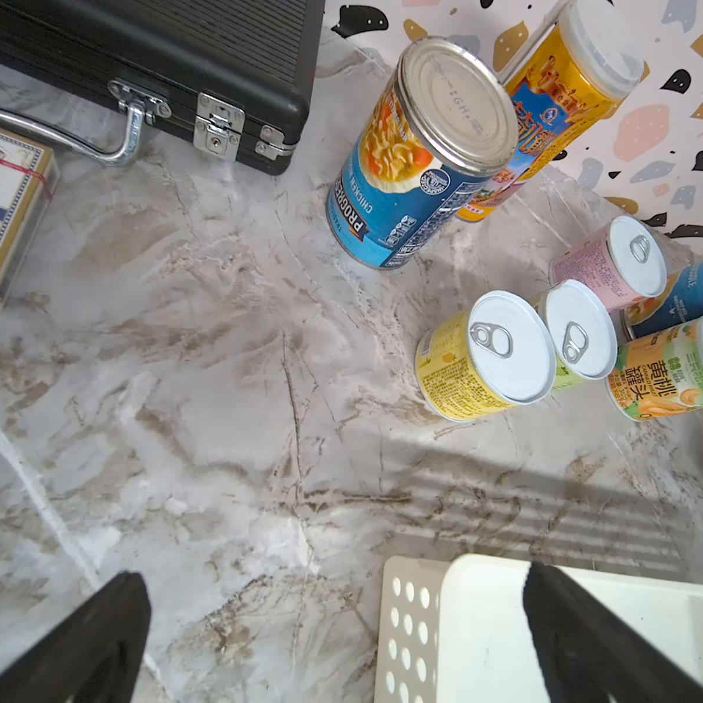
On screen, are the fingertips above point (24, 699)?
yes

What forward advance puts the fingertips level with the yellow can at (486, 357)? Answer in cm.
16.5 centimetres

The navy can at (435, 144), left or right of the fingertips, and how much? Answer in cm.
5.3 centimetres to the right

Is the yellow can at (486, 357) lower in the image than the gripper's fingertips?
no

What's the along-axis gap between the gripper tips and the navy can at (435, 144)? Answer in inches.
7.0 inches

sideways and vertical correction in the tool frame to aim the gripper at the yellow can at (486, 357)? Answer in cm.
9.6 centimetres to the right / 2.2 centimetres down

